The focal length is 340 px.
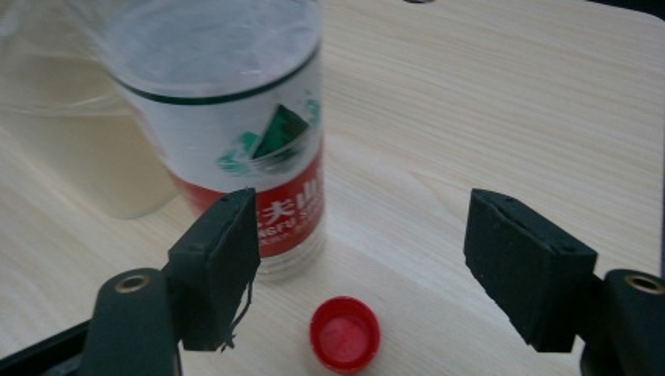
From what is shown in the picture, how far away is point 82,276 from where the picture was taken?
18.6cm

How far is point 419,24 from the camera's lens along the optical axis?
0.35m

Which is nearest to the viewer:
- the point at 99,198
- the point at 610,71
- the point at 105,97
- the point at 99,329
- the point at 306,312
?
the point at 99,329

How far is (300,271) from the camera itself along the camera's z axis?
186 mm

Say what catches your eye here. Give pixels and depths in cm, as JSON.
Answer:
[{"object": "cap", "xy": [342, 332], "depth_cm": 16.3}]

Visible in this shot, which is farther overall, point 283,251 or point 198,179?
point 283,251

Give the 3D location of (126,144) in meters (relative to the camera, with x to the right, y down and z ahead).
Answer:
(-0.103, -0.021, 0.170)

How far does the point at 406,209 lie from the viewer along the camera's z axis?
0.21 meters

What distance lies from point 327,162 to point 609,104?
0.767ft

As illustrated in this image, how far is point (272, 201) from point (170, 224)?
0.369ft

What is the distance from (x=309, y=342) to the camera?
0.536 ft

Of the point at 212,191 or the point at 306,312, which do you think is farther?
the point at 306,312

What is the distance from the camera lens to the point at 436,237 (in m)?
0.20

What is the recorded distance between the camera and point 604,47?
0.32 m

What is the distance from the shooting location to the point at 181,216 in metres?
0.21

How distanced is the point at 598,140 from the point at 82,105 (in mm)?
317

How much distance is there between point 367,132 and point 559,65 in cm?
19.8

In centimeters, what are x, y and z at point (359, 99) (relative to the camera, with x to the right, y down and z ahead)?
(2.3, -7.1, 27.6)
